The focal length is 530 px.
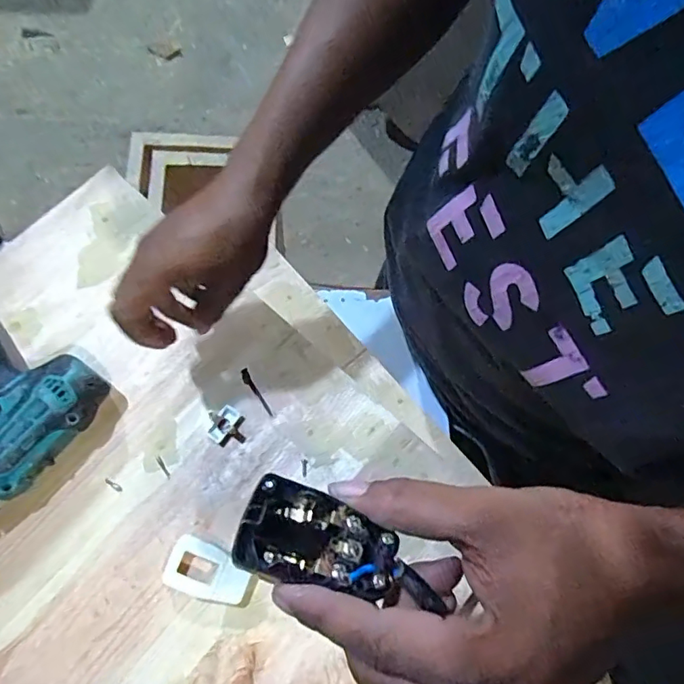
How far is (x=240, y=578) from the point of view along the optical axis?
41.7 centimetres

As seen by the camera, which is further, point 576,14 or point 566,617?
point 576,14

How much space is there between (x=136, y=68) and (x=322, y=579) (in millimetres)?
1886

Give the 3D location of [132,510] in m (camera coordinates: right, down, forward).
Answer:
(-0.172, 0.138, 0.436)

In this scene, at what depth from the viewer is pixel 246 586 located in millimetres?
417

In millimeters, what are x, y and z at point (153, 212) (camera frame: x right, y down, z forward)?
(-188, -129, 527)

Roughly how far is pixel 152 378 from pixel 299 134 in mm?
256

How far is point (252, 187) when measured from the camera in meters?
0.332

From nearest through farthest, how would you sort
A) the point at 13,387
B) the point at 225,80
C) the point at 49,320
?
the point at 13,387, the point at 49,320, the point at 225,80

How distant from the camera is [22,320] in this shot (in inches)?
18.90

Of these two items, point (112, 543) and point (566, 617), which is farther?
point (112, 543)

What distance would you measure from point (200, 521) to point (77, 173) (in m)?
1.383

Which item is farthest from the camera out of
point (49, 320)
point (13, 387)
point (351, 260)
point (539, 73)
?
point (351, 260)

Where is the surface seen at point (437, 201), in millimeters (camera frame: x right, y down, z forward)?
(59, -86, 324)

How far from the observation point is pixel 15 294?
488mm

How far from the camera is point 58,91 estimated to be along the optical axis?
64.66 inches

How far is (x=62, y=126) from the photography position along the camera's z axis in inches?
61.81

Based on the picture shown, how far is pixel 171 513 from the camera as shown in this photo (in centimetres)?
43.8

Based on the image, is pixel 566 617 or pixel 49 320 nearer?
pixel 566 617

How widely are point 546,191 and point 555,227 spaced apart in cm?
1.7

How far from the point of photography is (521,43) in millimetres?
217

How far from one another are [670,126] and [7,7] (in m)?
2.295

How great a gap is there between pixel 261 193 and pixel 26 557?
343 mm
